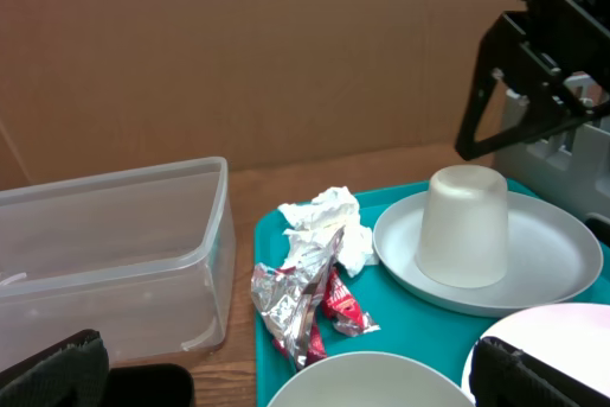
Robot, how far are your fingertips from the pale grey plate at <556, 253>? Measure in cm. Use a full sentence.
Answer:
The straight-line distance between the gripper tips and the pale grey plate at <556, 253> is 34.5 cm.
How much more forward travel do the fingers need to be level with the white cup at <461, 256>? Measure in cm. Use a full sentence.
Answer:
Along the tool axis, the white cup at <461, 256> sits beyond the tool tip by 19.2 cm.
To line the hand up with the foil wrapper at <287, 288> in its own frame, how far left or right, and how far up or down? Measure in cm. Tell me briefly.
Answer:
Move 0.2 cm left and 10.7 cm down.
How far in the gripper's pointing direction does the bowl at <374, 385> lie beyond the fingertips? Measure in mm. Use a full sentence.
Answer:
Projected onto the approach axis, the distance from the fingertips to the bowl at <374, 385> comes to 90 mm.
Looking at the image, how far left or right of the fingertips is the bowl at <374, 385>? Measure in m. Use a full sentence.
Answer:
In the left-right direction, the bowl at <374, 385> is displaced from the claw by 0.051 m right.
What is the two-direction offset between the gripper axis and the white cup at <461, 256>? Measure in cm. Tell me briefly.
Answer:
It's 13.8 cm right and 9.4 cm down.
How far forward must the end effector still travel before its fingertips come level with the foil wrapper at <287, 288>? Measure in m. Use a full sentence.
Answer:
The approach depth from the fingertips to the foil wrapper at <287, 288> is about 0.168 m.
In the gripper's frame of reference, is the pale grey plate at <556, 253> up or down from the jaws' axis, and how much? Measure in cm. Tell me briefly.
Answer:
Go 10.9 cm down.
